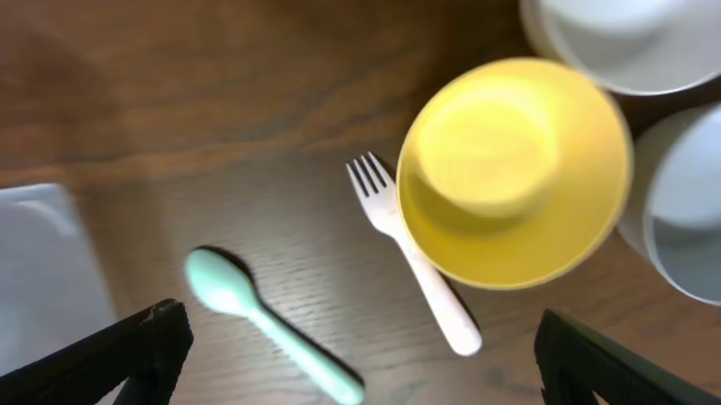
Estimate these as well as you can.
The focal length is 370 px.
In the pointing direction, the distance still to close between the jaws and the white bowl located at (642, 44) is 15.9 centimeters.
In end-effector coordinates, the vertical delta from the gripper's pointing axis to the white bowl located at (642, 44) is 6.7 centimeters up.
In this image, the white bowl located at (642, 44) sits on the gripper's right.
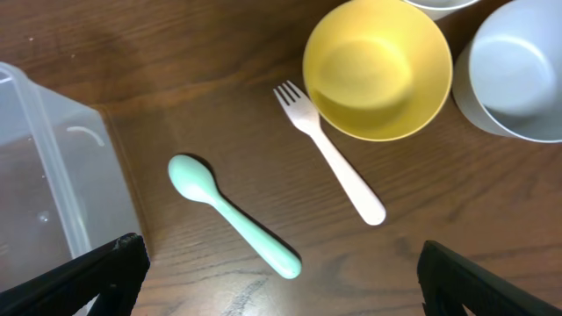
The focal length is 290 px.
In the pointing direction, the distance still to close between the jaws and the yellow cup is 21.2 centimeters.
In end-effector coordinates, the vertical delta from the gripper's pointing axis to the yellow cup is 3.7 centimeters up.
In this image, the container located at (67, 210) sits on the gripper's left.
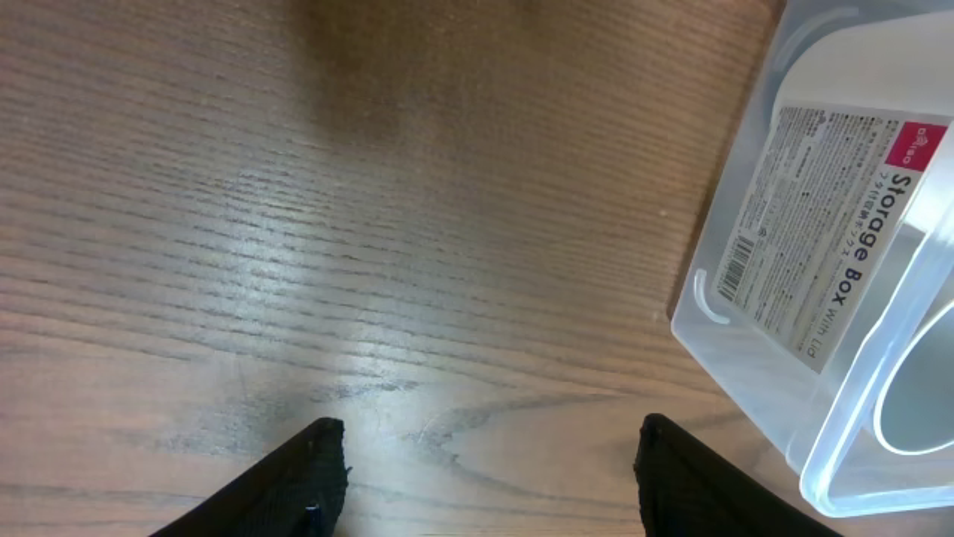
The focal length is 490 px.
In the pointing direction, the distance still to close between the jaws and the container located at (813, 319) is 5.2 centimeters.
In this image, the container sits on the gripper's right.
